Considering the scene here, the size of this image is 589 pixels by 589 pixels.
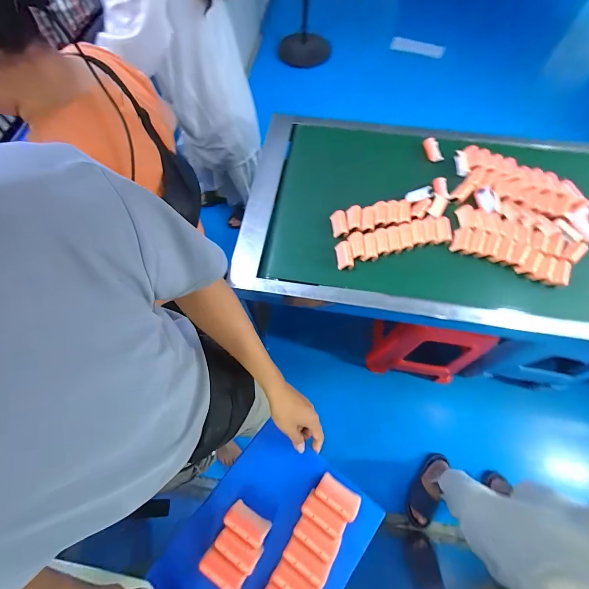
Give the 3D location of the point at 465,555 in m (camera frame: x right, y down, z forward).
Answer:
(0.673, 1.023, 1.214)

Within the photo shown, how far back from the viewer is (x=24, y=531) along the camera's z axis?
0.741 ft

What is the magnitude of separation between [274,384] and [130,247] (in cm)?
40.2

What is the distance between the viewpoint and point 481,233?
88.5 cm

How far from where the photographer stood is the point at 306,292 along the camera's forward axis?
83.5 cm

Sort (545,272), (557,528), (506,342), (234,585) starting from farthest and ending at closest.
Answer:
1. (506,342)
2. (545,272)
3. (557,528)
4. (234,585)

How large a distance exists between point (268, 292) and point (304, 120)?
673 millimetres

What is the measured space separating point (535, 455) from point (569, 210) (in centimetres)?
124.0

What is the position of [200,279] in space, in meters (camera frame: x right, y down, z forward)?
(-0.115, -0.018, 0.377)

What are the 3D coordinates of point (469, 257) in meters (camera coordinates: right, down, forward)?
(0.496, -0.106, 0.876)

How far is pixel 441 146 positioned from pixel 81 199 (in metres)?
1.14

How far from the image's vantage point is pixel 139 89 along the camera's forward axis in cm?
63.4

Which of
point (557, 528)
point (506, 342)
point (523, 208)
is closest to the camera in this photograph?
point (557, 528)

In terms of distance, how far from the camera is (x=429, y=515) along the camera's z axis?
122.9cm

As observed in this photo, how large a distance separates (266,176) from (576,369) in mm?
1340

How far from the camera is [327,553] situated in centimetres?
50.1

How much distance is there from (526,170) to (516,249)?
29.7 centimetres

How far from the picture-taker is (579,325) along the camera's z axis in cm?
77.2

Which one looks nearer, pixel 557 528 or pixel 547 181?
pixel 557 528

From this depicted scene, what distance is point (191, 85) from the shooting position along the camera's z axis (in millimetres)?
1129

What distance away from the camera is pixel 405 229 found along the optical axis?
2.911ft

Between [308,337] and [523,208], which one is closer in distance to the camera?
[523,208]

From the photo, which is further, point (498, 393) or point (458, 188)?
point (498, 393)
